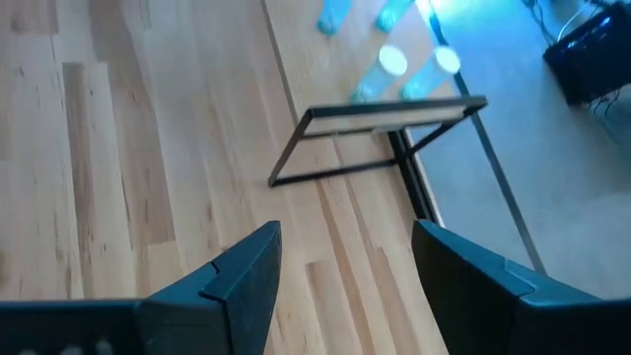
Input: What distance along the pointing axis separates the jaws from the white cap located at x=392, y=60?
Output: 17.8 centimeters
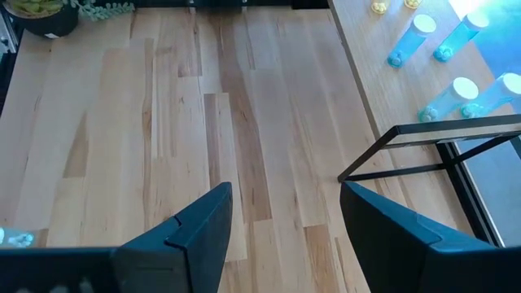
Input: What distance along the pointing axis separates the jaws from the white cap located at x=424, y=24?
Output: 22.7 centimeters
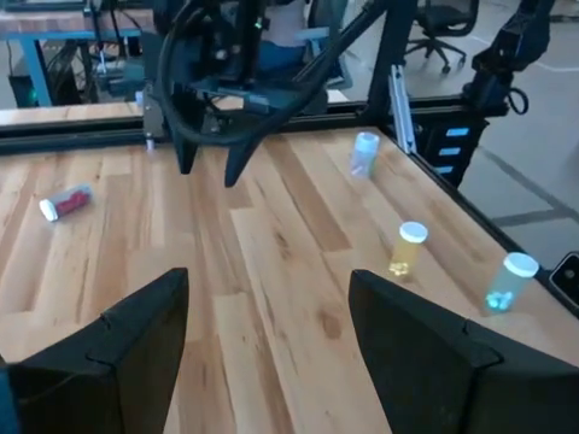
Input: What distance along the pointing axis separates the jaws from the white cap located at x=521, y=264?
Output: 23.6 centimeters
